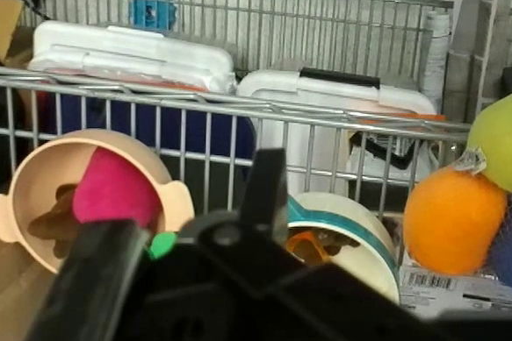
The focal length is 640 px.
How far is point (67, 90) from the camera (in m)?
0.50
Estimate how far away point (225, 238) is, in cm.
11.3
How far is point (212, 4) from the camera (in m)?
1.18
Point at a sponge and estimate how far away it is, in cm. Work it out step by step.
Location: (457, 203)
Endpoints: (429, 268), (470, 173)
Size in the image = √((470 − 429)² + (268 − 173)²) = 103 px
Real size ≈ 7.3 cm
Depth = focal length × real size ÷ size in the image = 640 × 7.3 ÷ 103 = 45.4 cm
